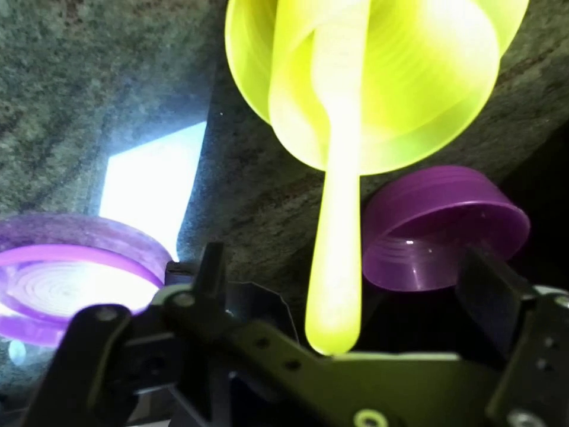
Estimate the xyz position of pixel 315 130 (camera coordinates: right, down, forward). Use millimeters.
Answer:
(12, -34, 182)

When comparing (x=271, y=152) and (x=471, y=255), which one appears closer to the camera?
(x=471, y=255)

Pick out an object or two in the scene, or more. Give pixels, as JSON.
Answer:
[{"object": "yellow knife", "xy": [338, 237]}]

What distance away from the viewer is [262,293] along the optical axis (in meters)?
0.413

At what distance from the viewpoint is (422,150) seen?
0.180m

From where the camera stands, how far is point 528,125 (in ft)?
0.984

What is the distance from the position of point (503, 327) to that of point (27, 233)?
1.099 ft

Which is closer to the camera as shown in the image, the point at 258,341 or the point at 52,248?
the point at 258,341

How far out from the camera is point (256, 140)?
0.283 metres

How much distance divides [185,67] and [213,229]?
154mm

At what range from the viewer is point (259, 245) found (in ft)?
1.260

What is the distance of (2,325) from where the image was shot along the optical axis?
0.417 meters

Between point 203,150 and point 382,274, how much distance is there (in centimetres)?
18.2

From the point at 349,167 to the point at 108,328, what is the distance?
11.0cm

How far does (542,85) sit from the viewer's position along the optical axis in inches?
10.79

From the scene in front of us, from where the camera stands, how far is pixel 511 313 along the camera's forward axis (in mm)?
130

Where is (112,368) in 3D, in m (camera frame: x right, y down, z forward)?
(-0.037, 0.033, 0.092)
